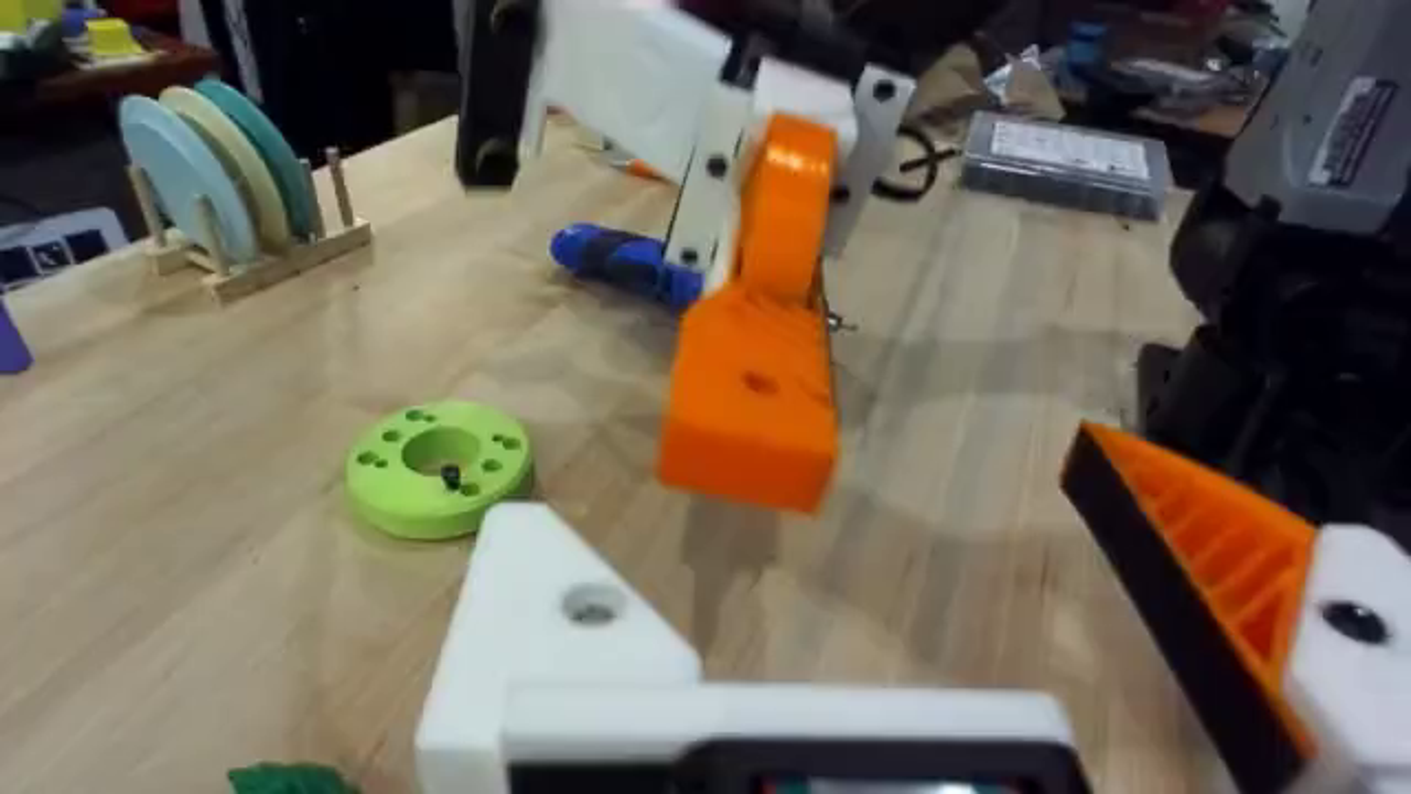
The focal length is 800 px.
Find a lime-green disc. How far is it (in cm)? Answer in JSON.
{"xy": [428, 484], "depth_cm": 37.9}
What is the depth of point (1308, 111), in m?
0.34
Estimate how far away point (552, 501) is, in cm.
40.5
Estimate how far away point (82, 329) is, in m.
0.50
